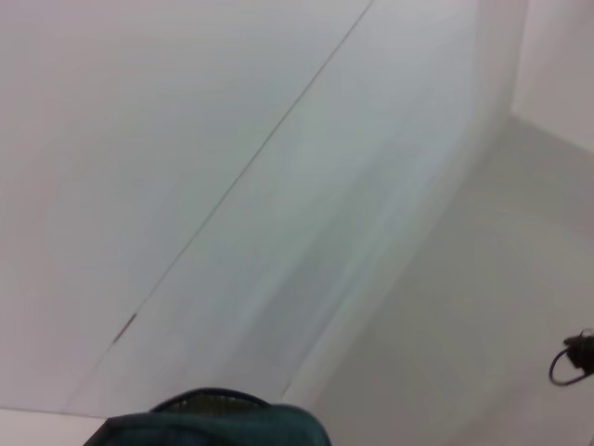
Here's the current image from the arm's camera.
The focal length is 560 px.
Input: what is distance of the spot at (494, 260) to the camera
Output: 62.2 in
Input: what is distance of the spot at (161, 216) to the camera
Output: 24.0 in
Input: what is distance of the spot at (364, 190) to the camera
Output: 40.4 in
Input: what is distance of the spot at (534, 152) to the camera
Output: 64.7 in
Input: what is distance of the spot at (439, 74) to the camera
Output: 39.7 in
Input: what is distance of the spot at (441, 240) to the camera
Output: 63.4 in
